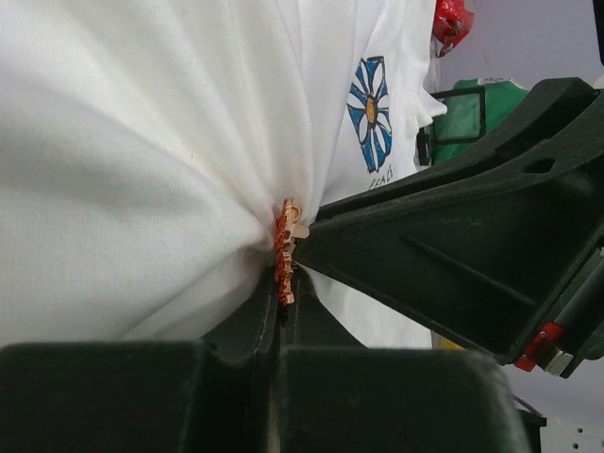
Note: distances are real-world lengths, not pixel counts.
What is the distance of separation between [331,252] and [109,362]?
0.317ft

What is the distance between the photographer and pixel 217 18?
0.104m

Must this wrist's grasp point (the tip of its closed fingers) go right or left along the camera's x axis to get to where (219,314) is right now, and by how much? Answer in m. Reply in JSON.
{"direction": "left", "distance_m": 0.022}

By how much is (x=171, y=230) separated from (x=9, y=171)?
0.126 feet

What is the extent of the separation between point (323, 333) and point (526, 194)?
8.0cm

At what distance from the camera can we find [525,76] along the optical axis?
61.0 centimetres

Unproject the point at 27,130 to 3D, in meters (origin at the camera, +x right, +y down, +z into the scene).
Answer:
(-0.052, -0.019, 0.069)

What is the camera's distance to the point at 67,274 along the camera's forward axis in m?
0.079

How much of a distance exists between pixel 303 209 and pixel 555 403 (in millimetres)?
830

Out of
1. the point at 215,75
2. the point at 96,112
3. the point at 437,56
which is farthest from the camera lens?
the point at 437,56

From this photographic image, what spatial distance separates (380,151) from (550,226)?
0.155 meters

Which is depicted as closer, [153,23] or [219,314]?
[153,23]

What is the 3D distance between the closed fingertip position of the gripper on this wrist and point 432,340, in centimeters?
40.5

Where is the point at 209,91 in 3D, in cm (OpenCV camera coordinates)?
(-2.6, -3.8, 10.0)

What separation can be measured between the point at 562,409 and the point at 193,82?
0.890 meters

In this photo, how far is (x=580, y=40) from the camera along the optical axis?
1.859 ft

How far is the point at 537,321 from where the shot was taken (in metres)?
0.119

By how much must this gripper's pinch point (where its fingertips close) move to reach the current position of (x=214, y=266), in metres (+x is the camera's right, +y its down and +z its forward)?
(-0.021, -0.008, -0.035)

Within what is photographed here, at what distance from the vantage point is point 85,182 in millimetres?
78

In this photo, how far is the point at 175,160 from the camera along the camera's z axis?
0.093 meters

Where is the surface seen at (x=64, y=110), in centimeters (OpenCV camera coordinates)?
(-4.9, -2.5, 7.5)

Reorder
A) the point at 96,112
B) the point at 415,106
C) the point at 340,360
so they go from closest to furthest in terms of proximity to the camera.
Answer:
the point at 340,360
the point at 96,112
the point at 415,106

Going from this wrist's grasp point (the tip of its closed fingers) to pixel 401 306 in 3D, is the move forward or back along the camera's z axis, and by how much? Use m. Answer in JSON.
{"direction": "back", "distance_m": 0.019}

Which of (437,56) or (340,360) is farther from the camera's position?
(437,56)

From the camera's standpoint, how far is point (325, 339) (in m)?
0.080

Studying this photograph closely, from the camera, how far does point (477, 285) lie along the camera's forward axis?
0.124m
